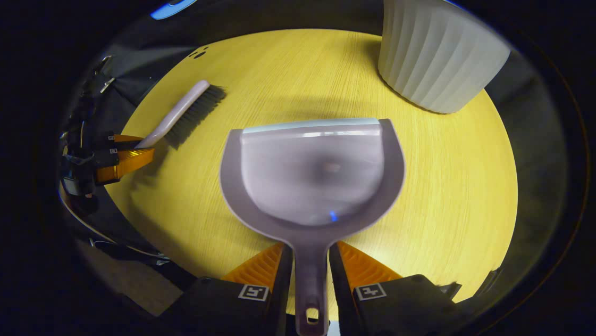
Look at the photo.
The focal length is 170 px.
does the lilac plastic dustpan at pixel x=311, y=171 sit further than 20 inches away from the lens no
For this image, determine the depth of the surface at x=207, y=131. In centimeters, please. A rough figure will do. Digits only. 28
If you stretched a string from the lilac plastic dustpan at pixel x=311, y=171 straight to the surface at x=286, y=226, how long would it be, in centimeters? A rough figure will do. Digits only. 7
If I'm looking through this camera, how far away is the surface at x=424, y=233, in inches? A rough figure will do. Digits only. 7
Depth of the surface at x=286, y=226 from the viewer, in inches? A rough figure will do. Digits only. 6
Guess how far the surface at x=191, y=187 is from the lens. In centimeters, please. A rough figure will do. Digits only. 24
